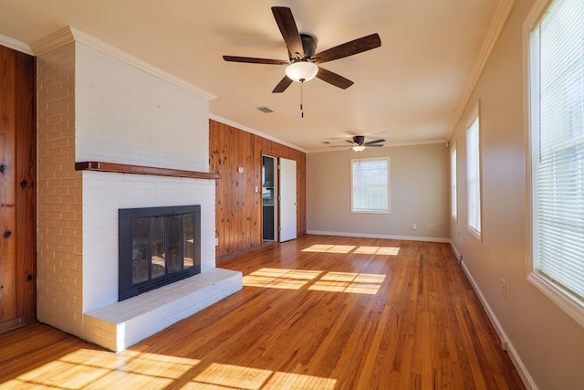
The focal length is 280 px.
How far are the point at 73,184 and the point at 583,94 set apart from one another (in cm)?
327

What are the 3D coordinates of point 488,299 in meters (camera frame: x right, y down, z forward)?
(1.87, 0.99, 2.67)

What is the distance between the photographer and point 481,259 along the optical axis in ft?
9.84

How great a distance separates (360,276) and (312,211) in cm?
423

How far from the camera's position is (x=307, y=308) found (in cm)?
286

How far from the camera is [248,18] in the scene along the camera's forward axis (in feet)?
6.88

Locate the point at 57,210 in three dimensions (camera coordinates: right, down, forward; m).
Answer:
(-2.02, 0.13, 2.42)

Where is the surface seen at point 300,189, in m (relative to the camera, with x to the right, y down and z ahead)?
(0.24, -0.15, 7.82)

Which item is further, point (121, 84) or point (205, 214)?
point (205, 214)

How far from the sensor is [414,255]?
17.3ft

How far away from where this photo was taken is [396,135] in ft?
19.9

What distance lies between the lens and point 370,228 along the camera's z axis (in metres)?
7.43

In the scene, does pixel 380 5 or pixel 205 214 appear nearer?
pixel 380 5

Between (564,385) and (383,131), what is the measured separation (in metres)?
5.00

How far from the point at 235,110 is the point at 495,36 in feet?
10.8

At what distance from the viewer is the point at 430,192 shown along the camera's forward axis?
6.79 m

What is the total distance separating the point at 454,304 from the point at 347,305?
1127 millimetres

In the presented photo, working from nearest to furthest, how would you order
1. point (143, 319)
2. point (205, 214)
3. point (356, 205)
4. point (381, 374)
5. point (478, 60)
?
point (381, 374)
point (143, 319)
point (478, 60)
point (205, 214)
point (356, 205)

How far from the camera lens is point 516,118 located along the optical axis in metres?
1.84

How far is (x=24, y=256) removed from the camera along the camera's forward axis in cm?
248

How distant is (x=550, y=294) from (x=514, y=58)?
1507 millimetres

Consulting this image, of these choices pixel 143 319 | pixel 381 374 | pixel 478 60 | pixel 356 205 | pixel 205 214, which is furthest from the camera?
pixel 356 205

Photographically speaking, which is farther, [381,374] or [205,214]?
[205,214]
